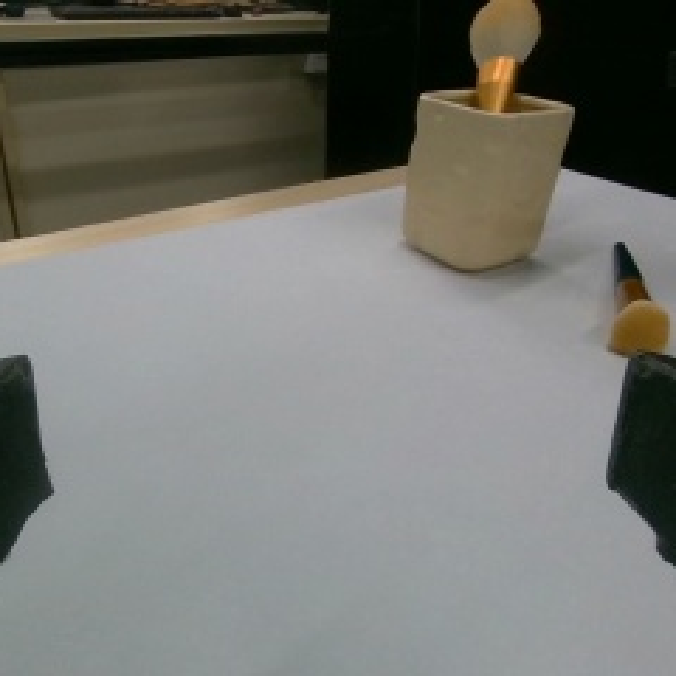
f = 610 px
Prompt: How wide does the hand have to open to take the cup, in centimetres? If it isn't there, say "unknown".
Response: 9.8

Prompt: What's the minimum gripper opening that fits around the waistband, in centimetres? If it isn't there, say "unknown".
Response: unknown

